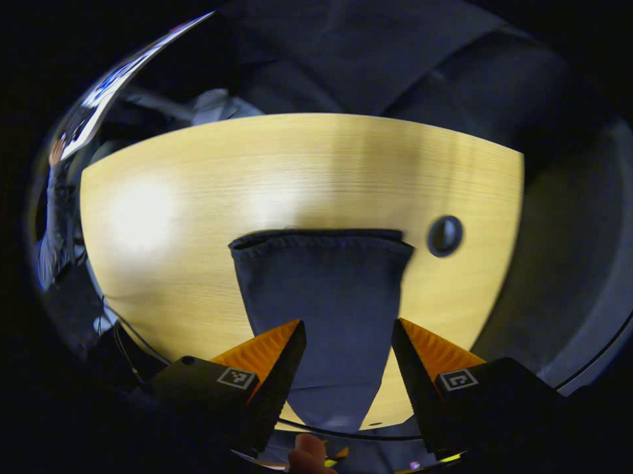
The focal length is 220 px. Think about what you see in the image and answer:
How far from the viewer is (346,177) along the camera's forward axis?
0.664ft

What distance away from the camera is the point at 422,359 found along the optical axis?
0.264 feet

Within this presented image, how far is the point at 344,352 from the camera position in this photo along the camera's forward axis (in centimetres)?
26.2

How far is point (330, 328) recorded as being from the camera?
0.798 feet

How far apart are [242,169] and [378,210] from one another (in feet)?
0.492

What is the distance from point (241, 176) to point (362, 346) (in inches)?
11.46

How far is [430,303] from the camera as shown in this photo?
0.242 metres

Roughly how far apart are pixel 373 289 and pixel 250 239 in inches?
5.89

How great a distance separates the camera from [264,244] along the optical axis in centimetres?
20.9

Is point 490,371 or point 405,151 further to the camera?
point 405,151

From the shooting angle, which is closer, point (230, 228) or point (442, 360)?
point (442, 360)

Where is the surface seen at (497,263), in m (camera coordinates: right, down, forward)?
(0.260, 0.043, 0.222)

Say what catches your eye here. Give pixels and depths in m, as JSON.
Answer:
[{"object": "jeans", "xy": [323, 289], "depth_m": 0.225}]

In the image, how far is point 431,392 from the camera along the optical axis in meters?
0.055

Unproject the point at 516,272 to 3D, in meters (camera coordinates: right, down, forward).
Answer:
(0.311, 0.065, 0.216)

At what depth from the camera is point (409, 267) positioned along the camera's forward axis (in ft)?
0.735

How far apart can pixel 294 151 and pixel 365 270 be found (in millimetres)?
160
